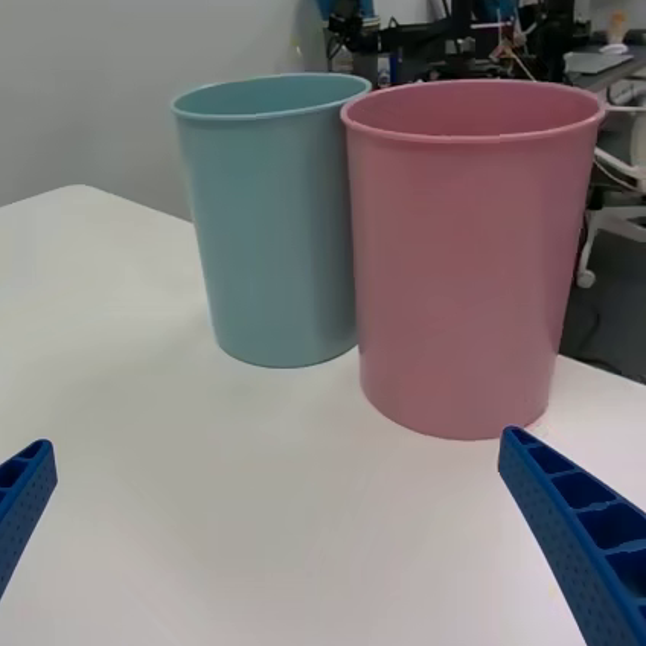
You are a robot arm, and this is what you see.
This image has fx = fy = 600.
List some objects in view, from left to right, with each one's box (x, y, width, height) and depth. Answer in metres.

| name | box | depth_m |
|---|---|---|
| light blue trash can | [172, 73, 198, 294] | 0.432 |
| pink trash can | [341, 79, 262, 360] | 0.338 |

